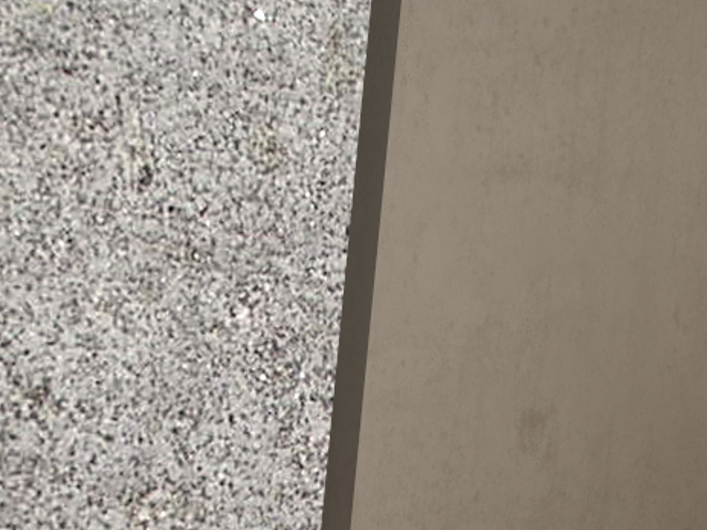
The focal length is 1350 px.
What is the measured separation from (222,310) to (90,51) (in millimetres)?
103

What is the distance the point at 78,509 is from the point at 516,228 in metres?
3.94

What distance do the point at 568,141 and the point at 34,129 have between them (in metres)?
4.06

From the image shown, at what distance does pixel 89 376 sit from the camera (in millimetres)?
476

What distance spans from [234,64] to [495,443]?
13.1ft

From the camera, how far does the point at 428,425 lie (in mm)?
4276

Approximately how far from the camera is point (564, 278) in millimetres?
4461

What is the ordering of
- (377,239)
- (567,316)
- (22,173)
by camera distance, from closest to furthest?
(22,173) → (377,239) → (567,316)

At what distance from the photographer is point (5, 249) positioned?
0.46 metres

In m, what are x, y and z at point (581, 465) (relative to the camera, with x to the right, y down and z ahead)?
(0.77, 0.68, 4.56)

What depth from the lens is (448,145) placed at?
4.22 m

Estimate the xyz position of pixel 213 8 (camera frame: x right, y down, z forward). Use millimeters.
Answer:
(-49, -91, 484)

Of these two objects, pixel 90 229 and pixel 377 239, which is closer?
pixel 90 229

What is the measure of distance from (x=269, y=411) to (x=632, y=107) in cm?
418

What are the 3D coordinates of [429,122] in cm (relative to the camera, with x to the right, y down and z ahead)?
(24, -44, 419)

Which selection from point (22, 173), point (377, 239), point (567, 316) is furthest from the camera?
point (567, 316)

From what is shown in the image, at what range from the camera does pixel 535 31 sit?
4330 mm

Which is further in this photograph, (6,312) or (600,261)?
(600,261)

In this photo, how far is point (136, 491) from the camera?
1.60 feet

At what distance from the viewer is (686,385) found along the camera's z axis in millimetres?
4738

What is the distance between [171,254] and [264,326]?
45 mm

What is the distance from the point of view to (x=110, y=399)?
480mm

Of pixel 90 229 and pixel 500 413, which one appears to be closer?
pixel 90 229
